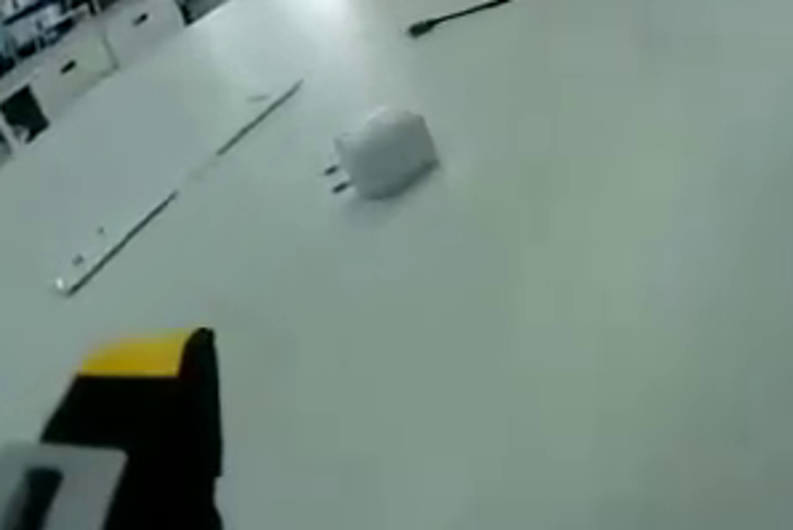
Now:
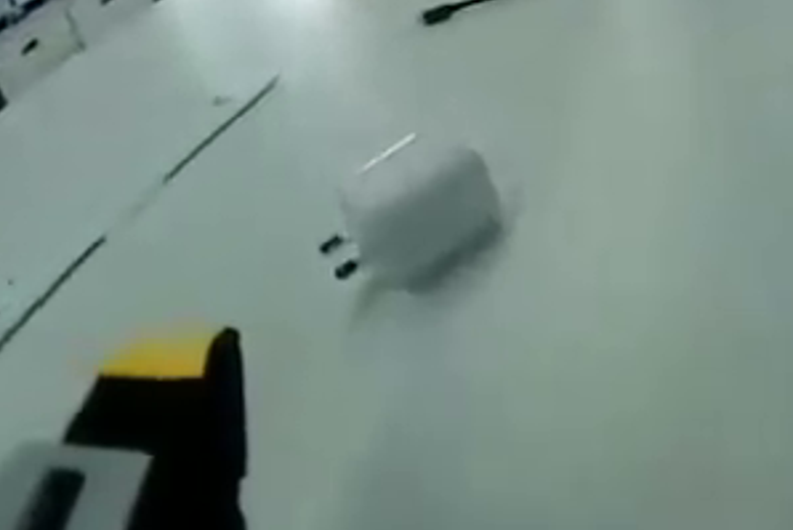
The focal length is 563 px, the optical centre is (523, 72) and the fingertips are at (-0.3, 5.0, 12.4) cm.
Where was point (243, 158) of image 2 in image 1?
[262, 162]
